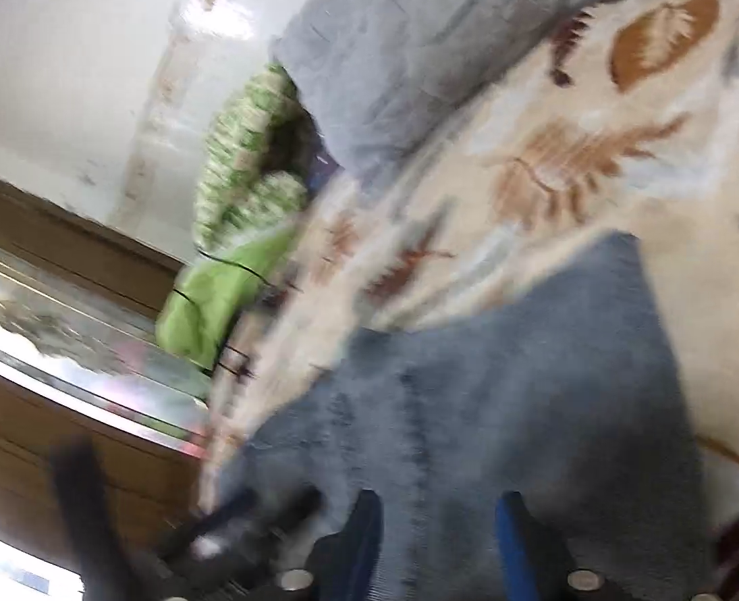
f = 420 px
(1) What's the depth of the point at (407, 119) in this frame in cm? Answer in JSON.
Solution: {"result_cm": 48.3}
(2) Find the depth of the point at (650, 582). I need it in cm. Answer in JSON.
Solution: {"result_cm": 7.8}
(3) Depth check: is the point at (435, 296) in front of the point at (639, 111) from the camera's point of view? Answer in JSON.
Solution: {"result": false}
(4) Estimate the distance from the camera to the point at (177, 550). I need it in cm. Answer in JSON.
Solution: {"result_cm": 19.6}
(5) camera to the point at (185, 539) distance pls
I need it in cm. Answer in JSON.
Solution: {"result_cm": 20.7}
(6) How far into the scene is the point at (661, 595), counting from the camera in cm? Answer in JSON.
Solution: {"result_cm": 7.3}
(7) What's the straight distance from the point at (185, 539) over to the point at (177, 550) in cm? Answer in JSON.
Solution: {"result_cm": 1.1}
